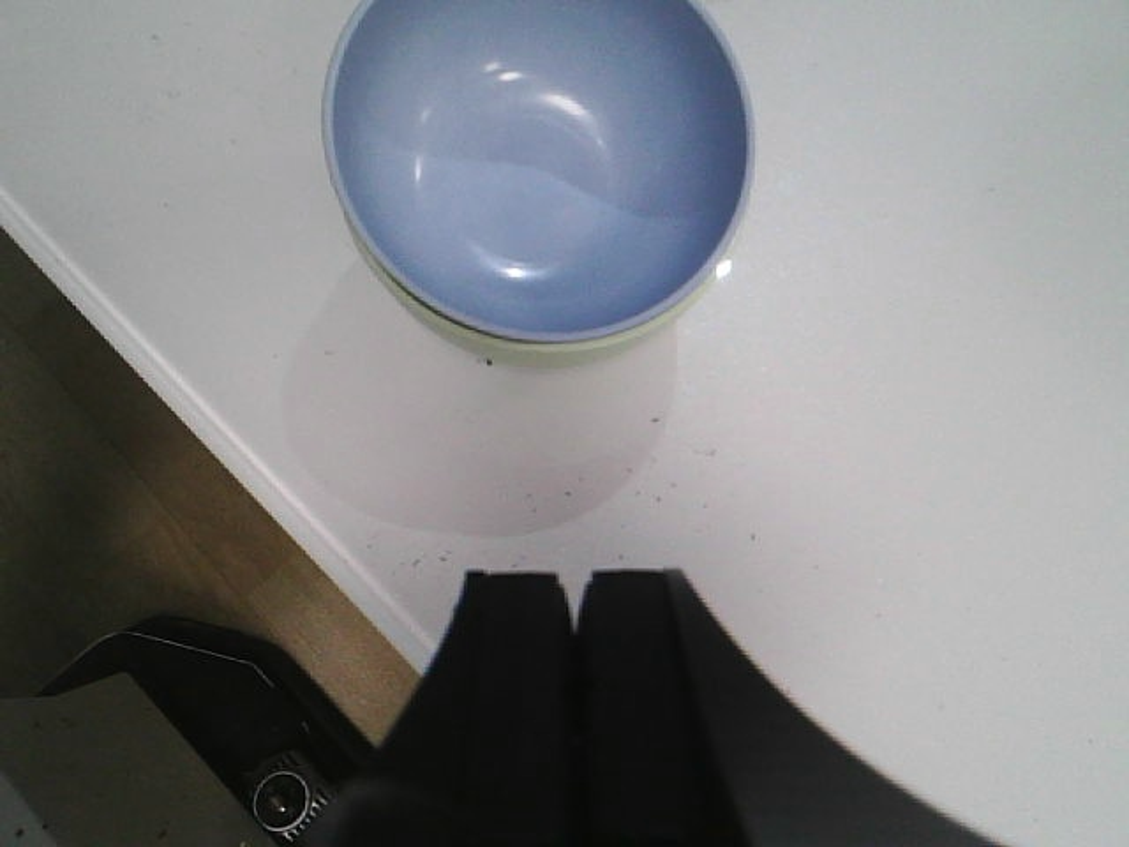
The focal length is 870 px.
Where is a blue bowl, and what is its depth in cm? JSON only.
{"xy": [538, 157], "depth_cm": 32.9}
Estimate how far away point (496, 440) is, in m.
0.312
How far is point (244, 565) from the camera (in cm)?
98.6
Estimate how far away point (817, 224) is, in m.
0.354
